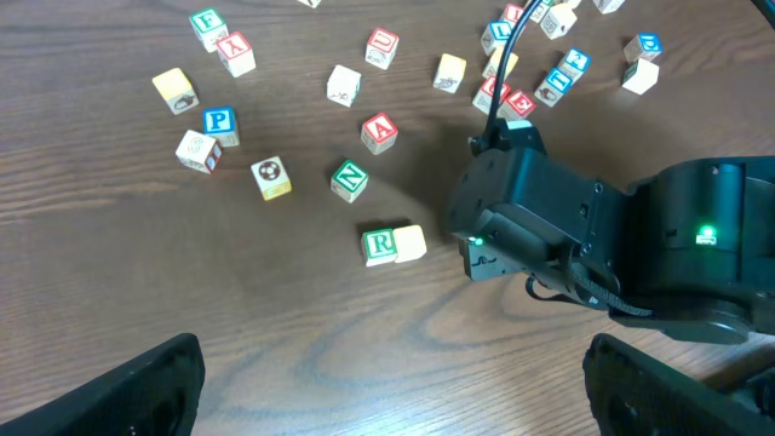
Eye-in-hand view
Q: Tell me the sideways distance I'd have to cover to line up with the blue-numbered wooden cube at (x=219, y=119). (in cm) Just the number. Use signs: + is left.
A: +17.6
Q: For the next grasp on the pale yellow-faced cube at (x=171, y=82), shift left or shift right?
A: left
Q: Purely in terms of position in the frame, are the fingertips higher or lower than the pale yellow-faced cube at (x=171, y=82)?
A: lower
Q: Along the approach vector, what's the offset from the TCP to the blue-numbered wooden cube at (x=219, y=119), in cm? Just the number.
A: 33.6
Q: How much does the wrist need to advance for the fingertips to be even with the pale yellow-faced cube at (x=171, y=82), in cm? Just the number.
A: 35.7
